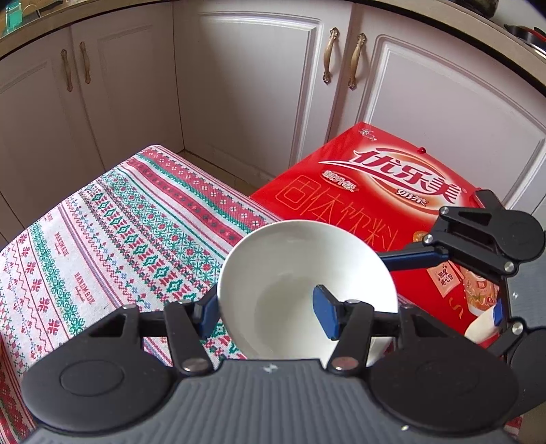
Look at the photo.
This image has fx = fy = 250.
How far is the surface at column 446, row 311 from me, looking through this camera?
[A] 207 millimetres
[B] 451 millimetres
[A]
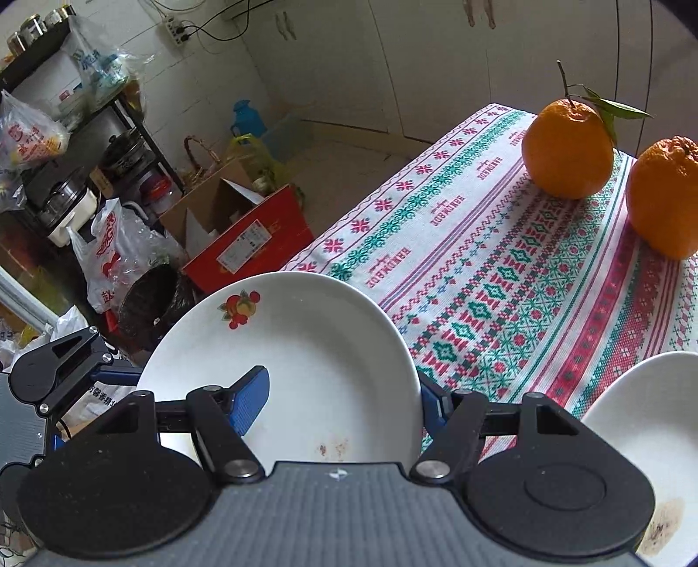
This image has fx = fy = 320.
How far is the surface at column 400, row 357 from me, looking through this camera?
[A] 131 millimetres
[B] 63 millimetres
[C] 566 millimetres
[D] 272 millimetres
[A]
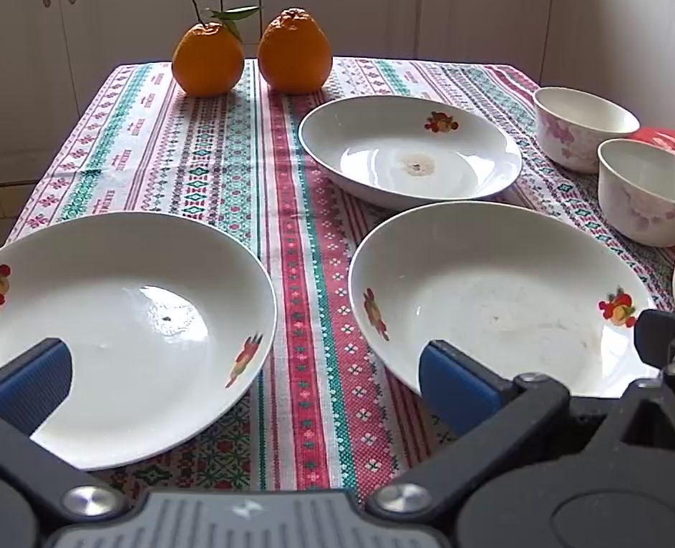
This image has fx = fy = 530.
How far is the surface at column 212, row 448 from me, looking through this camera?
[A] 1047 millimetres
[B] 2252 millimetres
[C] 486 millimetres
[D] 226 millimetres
[D]
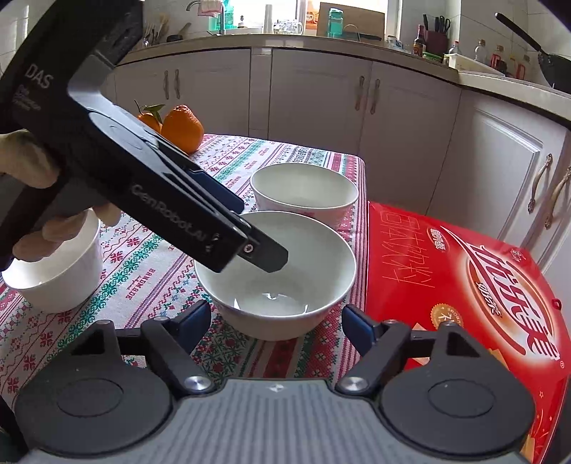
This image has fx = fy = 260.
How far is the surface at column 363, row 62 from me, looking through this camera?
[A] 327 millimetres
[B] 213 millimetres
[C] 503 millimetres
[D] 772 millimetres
[D]
